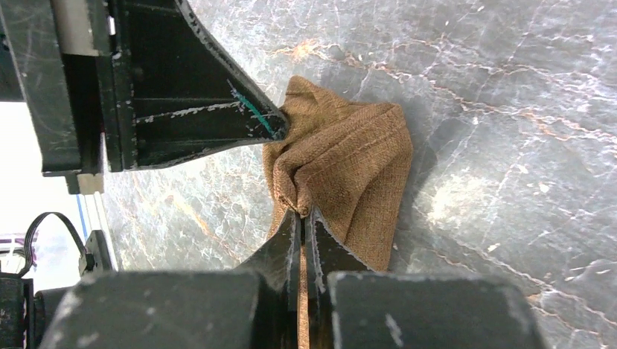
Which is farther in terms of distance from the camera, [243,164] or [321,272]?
[243,164]

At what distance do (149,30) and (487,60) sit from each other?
0.475 feet

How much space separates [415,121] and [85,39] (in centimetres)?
14.4

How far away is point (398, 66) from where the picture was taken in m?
0.18

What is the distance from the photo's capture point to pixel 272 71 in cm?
24.6

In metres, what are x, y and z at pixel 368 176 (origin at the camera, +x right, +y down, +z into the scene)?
(0.028, 0.001, 0.151)

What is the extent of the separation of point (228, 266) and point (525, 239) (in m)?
0.20

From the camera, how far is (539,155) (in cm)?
13.4

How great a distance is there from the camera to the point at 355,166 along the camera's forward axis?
150 millimetres

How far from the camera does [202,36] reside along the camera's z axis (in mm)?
116

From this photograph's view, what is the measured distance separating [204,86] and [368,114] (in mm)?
78

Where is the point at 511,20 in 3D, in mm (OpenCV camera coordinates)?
(93, -70, 146)

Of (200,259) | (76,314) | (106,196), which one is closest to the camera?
(76,314)

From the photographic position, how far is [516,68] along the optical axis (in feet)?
0.47

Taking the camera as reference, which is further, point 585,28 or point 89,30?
point 585,28

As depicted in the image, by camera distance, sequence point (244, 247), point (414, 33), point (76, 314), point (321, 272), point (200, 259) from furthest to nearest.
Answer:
point (200, 259), point (244, 247), point (414, 33), point (321, 272), point (76, 314)

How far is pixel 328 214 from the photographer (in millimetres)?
149

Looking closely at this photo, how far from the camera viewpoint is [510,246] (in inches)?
5.39

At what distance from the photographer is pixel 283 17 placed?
24.4 cm

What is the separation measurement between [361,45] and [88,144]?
0.15 m

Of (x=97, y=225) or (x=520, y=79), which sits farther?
(x=97, y=225)

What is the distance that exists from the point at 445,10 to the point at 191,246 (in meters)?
0.26

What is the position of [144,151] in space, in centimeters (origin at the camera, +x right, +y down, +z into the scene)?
(-6.8, -1.0, 13.3)
